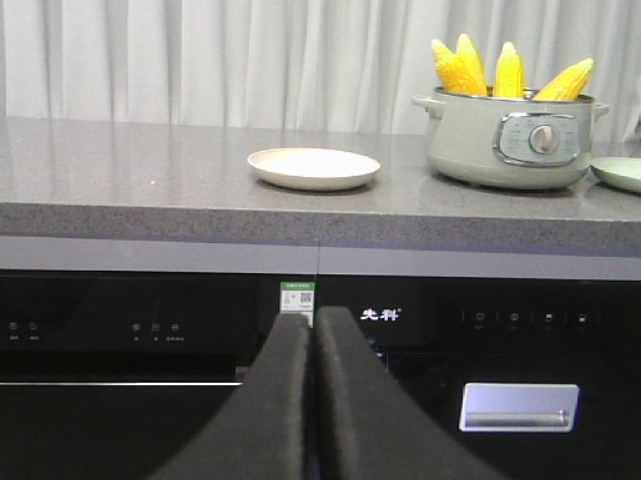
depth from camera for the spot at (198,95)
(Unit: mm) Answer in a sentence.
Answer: That's 1310 mm.
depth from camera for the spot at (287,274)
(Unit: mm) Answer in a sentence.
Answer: That's 793 mm.
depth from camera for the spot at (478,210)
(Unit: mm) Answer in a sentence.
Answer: That's 802 mm.
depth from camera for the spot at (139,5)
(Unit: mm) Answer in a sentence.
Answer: That's 1240 mm.
